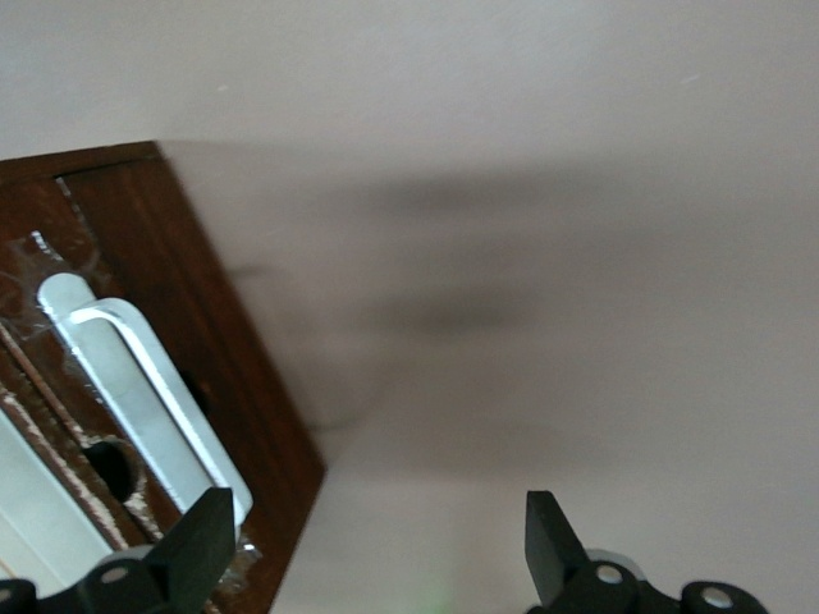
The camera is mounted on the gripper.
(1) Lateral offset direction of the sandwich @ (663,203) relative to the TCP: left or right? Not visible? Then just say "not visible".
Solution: not visible
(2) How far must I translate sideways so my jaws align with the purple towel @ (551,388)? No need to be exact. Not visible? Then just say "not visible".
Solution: not visible
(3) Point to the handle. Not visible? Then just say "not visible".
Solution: (135,379)
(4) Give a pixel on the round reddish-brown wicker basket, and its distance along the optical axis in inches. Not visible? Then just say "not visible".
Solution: not visible
